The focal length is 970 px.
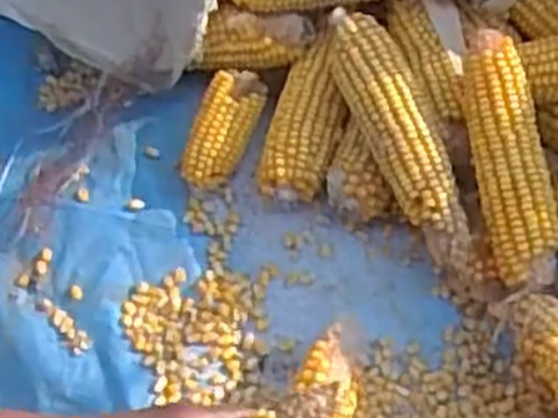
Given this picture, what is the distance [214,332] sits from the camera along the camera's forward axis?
2.157ft

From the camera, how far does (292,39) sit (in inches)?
27.09

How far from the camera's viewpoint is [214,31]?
2.312 feet

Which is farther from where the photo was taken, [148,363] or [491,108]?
[148,363]

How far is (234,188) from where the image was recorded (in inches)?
27.38

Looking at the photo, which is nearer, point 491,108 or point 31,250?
point 491,108

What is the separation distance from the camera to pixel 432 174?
59.2cm

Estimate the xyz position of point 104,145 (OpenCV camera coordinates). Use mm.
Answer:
(-127, -46, 720)

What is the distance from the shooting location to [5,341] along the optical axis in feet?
2.21

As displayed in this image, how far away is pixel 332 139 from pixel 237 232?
0.09 m

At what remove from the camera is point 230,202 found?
0.69 meters

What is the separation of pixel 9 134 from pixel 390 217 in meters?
0.30

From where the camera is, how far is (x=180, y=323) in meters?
0.66

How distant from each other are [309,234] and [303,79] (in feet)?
0.35

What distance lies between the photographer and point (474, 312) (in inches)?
25.02

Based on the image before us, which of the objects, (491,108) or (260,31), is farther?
(260,31)

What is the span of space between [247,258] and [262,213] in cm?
3.3

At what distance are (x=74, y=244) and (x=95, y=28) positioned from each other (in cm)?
15.7

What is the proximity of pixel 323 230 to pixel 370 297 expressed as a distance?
0.187 ft

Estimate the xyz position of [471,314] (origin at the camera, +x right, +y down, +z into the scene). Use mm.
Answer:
(128, 70, 638)

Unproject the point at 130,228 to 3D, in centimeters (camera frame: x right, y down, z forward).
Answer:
(-10.4, 1.4, 69.0)
